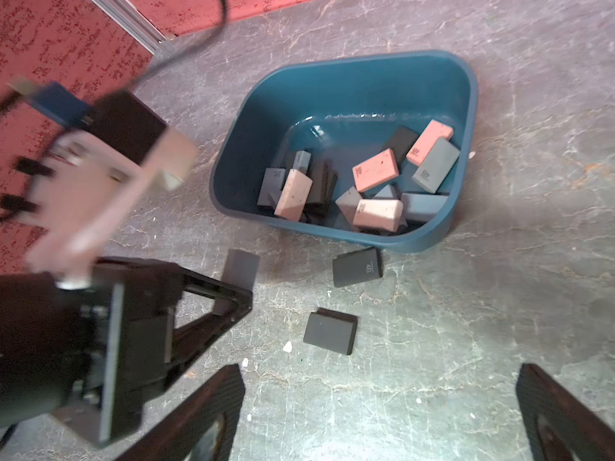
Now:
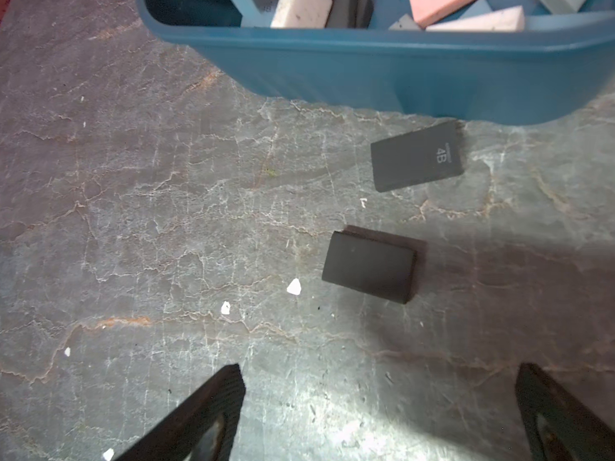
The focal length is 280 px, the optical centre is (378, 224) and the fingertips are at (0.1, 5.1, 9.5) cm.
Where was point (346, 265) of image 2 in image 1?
[317, 333]
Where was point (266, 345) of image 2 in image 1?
[269, 385]
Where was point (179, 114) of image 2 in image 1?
[220, 233]
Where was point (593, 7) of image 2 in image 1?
[442, 191]
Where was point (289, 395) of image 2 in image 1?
[282, 417]
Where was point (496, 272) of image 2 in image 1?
[398, 335]
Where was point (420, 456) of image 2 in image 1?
[355, 448]
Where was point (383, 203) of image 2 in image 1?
[340, 294]
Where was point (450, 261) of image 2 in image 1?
[374, 329]
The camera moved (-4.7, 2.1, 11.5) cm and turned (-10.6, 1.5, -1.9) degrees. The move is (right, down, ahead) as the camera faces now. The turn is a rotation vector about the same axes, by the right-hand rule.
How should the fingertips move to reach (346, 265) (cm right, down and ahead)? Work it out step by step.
In image 1: (317, 333)
Lens distortion: small
With the camera's turn undone = (317, 333) rotated by (10.6, -1.5, 1.9) degrees = (310, 275)
Disparity in x = 310 - 346 = -36 px
Pixels from centre = 310 - 378 = -68 px
Depth = (focal length * move right - pixels from centre * move ahead) / disparity = (280 * (-4.7) - (-68) * 11.5) / (-36) = (-1316 - (-782)) / (-36) = -534 / (-36) = 14.8 cm
Right of the camera = (x - centre x) * depth / focal length = (346 - 378) * 14.8 / 280 = -1.7 cm
Down from the camera = (y - centre y) * depth / focal length = (265 - 224) * 14.8 / 280 = 2.2 cm
From the fingertips = (right, down, depth) - fingertips = (-1.7, 2.2, 14.8) - (0.1, 5.1, 9.5) = (-1.8, -2.9, 5.3) cm
Between the fingers? no
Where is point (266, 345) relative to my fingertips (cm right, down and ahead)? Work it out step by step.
In image 1: (269, 385)
Lens distortion: small, but non-square pixels can throw off triangulation
Depth by eye ≈ 15.7 cm
Right of the camera ≈ -6.3 cm
Down from the camera ≈ 6.3 cm
From the fingertips = (right, down, depth) - fingertips = (-6.3, 6.3, 15.7) - (0.1, 5.1, 9.5) = (-6.4, 1.2, 6.2) cm
Between the fingers? no
